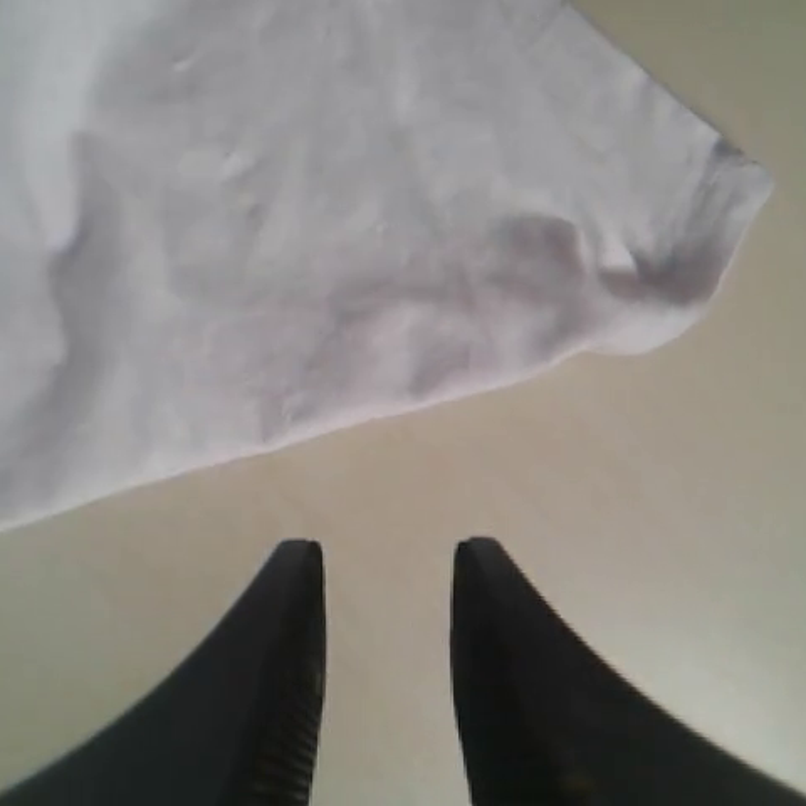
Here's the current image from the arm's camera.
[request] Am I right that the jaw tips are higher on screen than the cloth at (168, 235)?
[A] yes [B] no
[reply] [B]
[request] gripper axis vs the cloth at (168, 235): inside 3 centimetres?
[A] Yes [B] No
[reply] [B]
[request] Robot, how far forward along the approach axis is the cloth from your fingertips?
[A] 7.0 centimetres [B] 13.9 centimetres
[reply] [B]
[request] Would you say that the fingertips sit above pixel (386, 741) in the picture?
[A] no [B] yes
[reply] [B]
